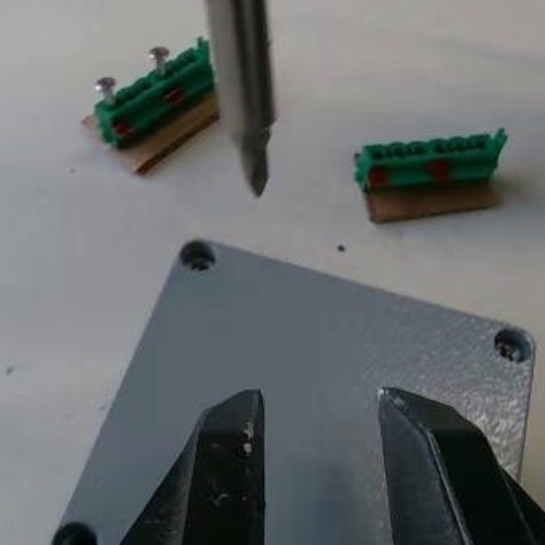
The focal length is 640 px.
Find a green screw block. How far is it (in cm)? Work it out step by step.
Location: (153, 97)
Endpoints: (145, 74), (171, 115)
Span in the image = √((171 - 145)² + (115 - 74)²) = 49 px
Physical span ≈ 1.5 cm
Distance = focal length · physical span / span in the image = 640 · 1.5 / 49 = 19.6 cm
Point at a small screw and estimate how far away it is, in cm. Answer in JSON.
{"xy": [157, 54], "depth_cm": 20.4}
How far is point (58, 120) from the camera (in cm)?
22.3
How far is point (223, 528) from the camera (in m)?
0.065
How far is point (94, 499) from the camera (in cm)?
10.9
